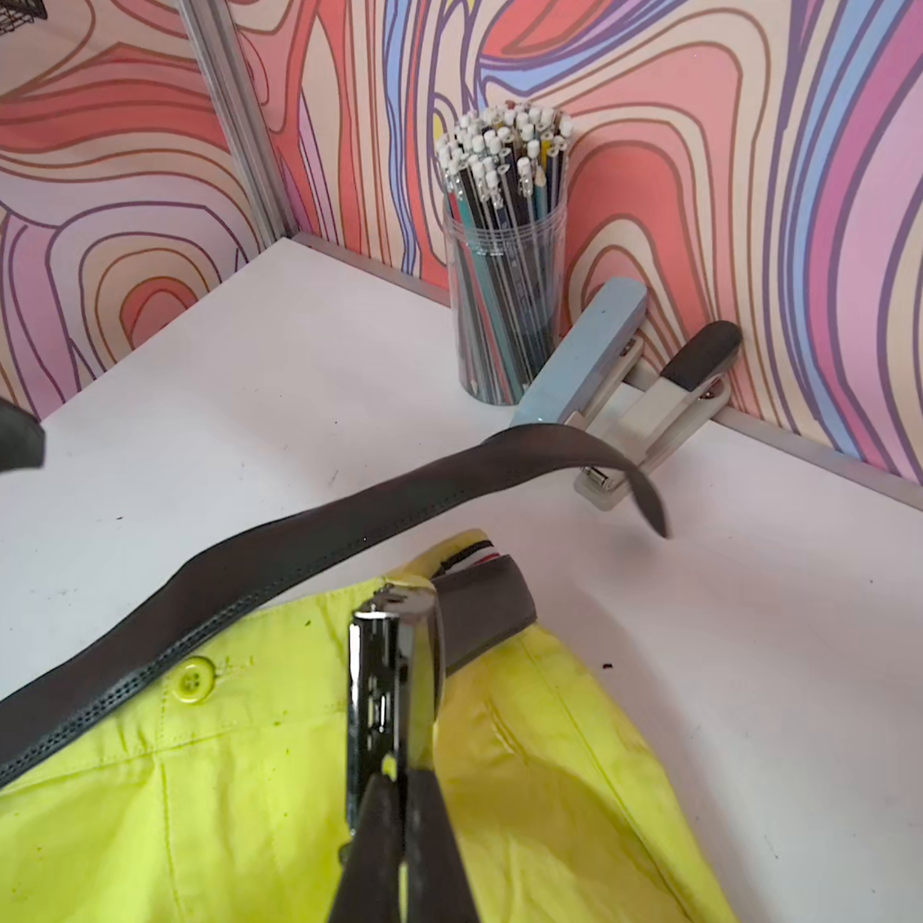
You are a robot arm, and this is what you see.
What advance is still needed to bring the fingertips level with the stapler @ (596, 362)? For the fingertips to be even with the stapler @ (596, 362), the arm must advance 0.341 m.
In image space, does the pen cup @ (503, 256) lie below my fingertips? No.
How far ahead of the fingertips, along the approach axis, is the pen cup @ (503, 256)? The gripper's remaining advance to be level with the pen cup @ (503, 256) is 0.334 m.
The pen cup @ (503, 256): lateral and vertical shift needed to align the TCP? The horizontal and vertical correction to target the pen cup @ (503, 256) is 0.056 m right and 0.054 m up.
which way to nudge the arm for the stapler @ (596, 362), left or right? The stapler @ (596, 362) is positioned to the gripper's right.
